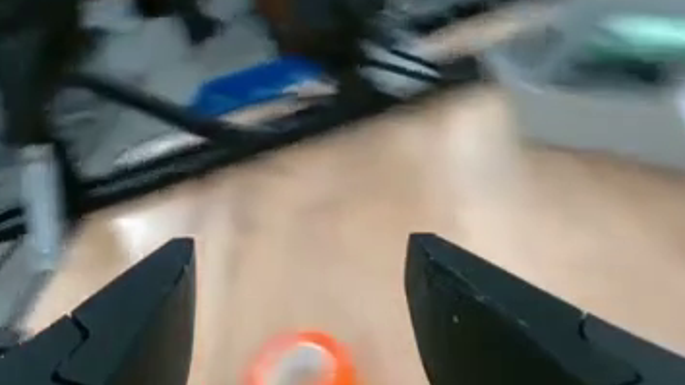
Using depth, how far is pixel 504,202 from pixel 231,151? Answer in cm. 33.4
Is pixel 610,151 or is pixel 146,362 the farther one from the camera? pixel 610,151
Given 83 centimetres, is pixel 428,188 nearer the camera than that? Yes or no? Yes
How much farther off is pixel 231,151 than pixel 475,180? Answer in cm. 17.9
